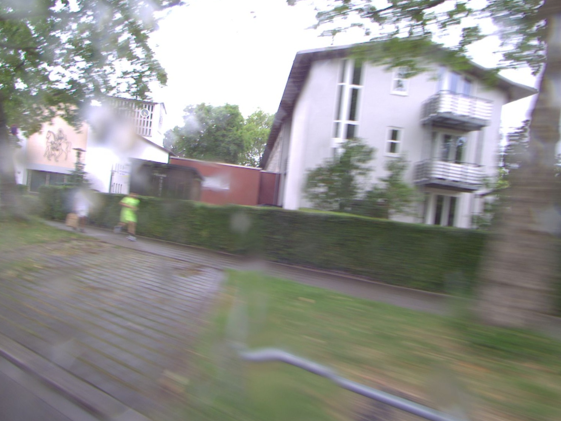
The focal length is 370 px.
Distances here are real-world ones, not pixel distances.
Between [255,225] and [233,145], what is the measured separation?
38.4 meters

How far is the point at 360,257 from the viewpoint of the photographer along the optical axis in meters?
9.24

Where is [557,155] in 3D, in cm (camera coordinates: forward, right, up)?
(424, 317, 61)

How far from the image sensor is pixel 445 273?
320 inches

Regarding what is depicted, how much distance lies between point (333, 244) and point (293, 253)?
1.25 m

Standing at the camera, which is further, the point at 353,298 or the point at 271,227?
the point at 271,227

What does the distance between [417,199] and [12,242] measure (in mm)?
15880

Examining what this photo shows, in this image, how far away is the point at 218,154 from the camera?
4848 centimetres

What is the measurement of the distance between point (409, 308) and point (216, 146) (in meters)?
44.4

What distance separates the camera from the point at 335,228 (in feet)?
31.5

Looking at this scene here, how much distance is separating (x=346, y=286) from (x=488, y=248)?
3060mm

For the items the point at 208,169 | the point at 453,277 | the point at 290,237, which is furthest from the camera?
the point at 208,169

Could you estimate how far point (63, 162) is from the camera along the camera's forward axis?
181ft

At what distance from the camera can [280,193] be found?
2790 centimetres

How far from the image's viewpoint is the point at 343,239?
9467 mm

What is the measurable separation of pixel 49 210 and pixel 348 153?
13855 mm

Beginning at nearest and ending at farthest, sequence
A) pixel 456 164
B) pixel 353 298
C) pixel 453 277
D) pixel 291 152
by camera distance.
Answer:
pixel 353 298 → pixel 453 277 → pixel 456 164 → pixel 291 152

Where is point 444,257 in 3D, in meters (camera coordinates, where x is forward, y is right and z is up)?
(8.16, 3.64, -1.00)

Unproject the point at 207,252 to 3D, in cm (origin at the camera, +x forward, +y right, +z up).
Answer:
(1184, -231, -130)

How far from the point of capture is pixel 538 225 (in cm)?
424

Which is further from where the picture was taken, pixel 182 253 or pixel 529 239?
pixel 182 253

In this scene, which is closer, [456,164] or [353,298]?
[353,298]

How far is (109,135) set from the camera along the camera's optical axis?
55401 mm
